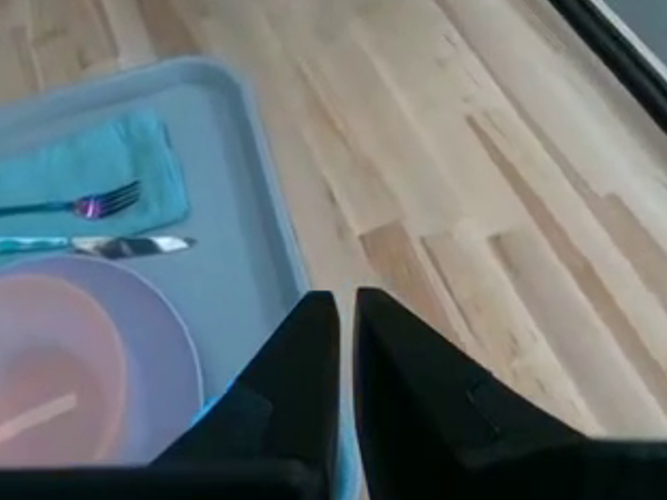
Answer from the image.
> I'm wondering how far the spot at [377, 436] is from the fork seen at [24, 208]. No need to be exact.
Around 0.58 m, point to point.
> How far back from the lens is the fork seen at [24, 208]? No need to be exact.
About 0.59 m.
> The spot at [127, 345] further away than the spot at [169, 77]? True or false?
false
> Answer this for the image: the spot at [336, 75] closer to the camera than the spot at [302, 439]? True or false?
false
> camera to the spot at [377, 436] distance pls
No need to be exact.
The depth is 0.09 m.
